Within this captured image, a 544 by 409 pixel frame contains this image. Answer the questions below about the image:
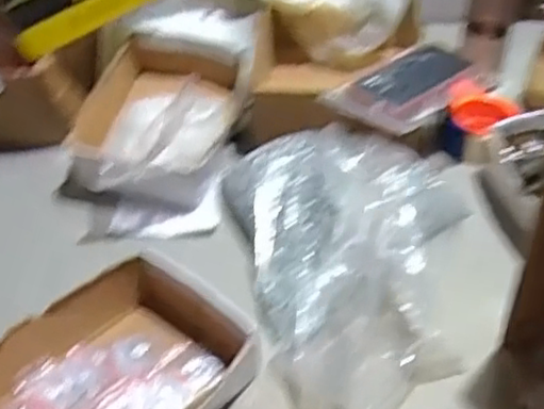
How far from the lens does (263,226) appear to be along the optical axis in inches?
31.24

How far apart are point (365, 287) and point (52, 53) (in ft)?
1.566

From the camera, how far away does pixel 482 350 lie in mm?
697

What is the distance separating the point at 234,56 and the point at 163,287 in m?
0.385

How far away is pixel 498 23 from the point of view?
1.017m

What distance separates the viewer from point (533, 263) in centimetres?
63.0

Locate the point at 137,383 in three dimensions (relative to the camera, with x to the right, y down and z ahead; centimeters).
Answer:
(-12.5, 16.8, 66.5)

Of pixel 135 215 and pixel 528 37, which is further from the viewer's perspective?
pixel 528 37

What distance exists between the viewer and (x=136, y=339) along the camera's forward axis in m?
0.715

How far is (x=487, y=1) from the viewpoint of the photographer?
3.274 ft

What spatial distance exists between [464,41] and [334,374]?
0.570 metres

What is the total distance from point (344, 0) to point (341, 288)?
46.4cm

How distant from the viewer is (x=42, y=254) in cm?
80.2

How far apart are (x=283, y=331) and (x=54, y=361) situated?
0.735 ft

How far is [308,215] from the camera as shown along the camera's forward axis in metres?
0.787

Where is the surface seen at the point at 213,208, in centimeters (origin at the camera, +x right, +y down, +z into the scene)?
(-6.9, 0.5, 86.1)

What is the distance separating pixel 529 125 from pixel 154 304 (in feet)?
1.655

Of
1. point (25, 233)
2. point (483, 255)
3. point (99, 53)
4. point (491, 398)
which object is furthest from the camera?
point (99, 53)

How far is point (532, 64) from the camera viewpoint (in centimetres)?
102.0

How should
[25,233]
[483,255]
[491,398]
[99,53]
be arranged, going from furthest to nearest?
[99,53] → [25,233] → [483,255] → [491,398]

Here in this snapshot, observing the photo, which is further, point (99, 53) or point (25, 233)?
point (99, 53)

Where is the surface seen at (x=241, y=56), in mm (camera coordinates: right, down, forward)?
(-40, -190, 957)
